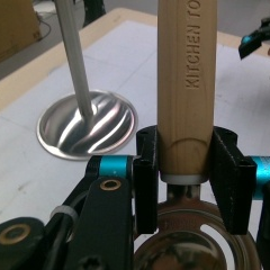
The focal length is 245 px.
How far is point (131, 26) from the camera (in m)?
0.597
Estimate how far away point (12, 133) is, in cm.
34.5
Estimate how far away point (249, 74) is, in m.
0.488
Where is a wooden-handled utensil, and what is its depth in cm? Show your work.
Position in the image: (186, 84)
Endpoints: (158, 92), (214, 92)
Size in the image = 214 - 158 = 56 px
Physical size: about 2.1 cm
Depth = focal length * physical size / size in the image = 245 * 2.1 / 56 = 9.2 cm
